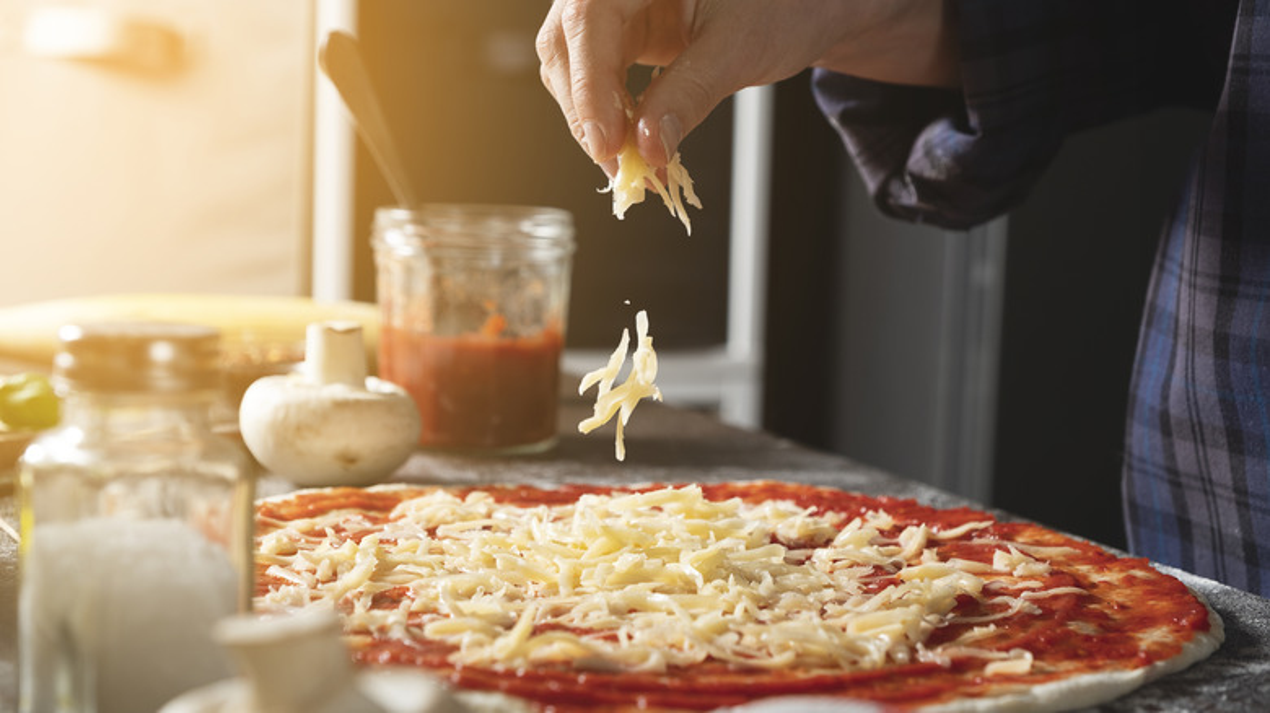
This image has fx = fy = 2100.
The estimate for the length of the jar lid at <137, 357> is 4.1 cm.
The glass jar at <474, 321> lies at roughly 89.3 cm from the camera.
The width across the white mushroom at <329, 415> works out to 6.3 cm.
